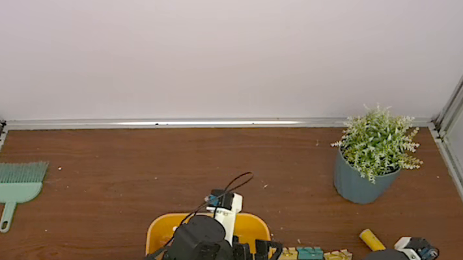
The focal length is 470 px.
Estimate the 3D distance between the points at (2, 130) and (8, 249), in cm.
38.7
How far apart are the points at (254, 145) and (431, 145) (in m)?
0.45
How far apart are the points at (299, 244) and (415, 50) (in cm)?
53.4
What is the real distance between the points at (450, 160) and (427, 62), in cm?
26.8
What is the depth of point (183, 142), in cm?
121.9
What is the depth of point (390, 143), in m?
0.95
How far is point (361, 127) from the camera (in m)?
0.99
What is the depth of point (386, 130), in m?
0.96
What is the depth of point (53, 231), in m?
1.04
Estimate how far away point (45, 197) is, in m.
1.11
